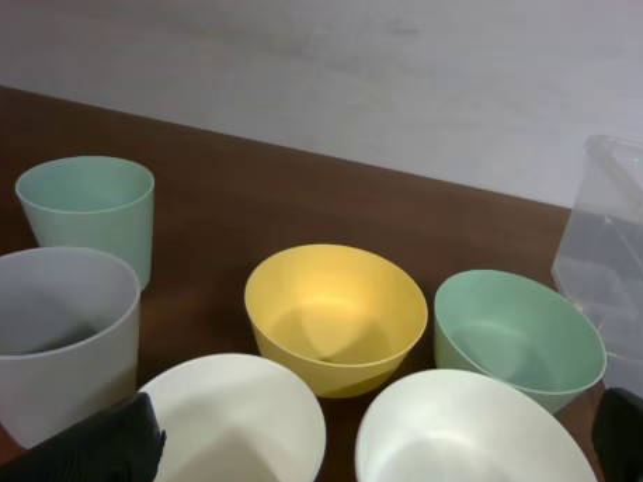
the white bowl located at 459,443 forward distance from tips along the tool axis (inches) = 4.8
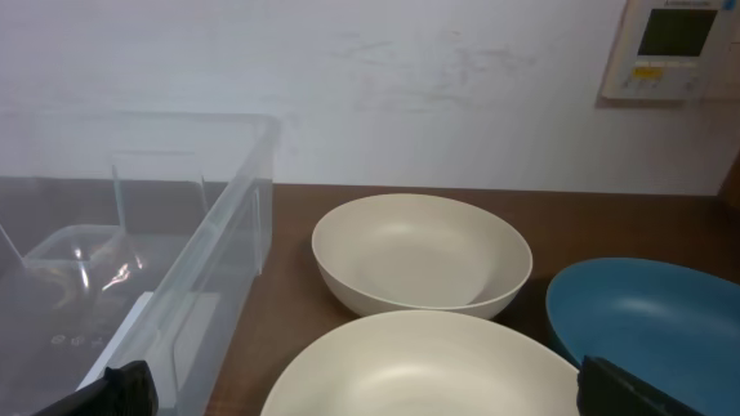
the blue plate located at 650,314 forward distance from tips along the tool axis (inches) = 9.4
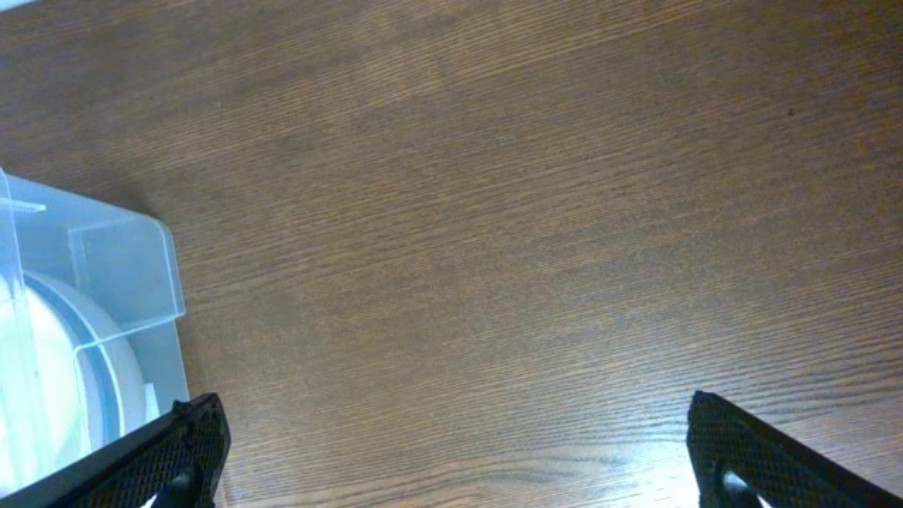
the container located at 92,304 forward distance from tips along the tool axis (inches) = 7.1
